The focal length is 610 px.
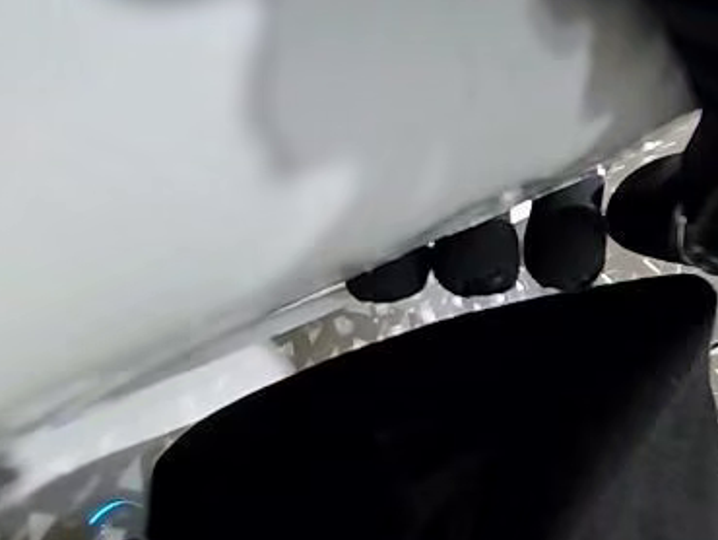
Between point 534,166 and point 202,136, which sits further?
point 534,166

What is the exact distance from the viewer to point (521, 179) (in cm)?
6.8

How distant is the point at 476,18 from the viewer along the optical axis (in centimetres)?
5.5

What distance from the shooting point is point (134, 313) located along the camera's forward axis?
0.049 metres

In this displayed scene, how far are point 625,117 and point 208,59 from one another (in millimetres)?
49

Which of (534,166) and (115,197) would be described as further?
(534,166)

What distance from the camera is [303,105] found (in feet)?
0.163

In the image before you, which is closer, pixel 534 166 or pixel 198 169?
pixel 198 169

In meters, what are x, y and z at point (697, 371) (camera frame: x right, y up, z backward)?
(0.056, -0.017, -0.094)

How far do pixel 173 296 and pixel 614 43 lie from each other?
0.051 meters

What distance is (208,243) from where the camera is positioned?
4.8 centimetres

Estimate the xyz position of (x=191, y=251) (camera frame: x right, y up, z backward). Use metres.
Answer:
(-0.012, 0.001, -0.048)

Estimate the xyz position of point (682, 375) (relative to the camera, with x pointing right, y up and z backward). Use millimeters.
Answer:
(51, -17, -91)

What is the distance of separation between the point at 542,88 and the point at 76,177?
0.043 m

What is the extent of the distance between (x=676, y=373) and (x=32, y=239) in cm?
8.7

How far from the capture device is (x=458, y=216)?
67mm

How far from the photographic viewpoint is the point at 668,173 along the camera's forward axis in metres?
0.088

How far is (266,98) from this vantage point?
0.048 meters

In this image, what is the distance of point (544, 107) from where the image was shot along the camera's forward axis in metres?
0.062
